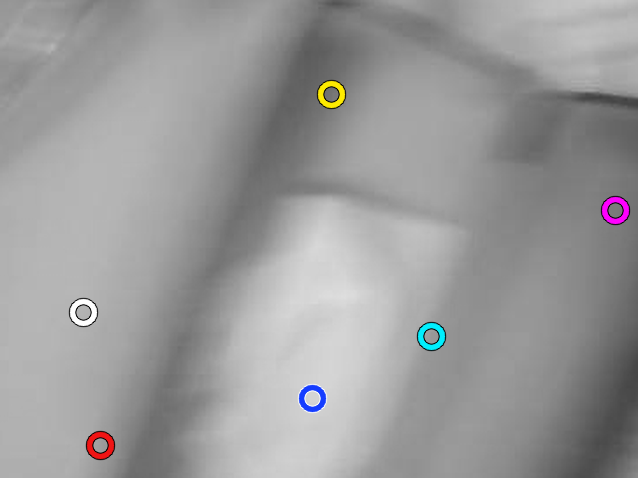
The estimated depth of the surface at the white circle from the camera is 25 cm.
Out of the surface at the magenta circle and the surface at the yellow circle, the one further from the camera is the surface at the yellow circle.
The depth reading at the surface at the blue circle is 21 cm.
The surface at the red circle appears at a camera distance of 25 cm.
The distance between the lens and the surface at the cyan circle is 21 cm.
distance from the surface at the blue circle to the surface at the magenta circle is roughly 9 cm
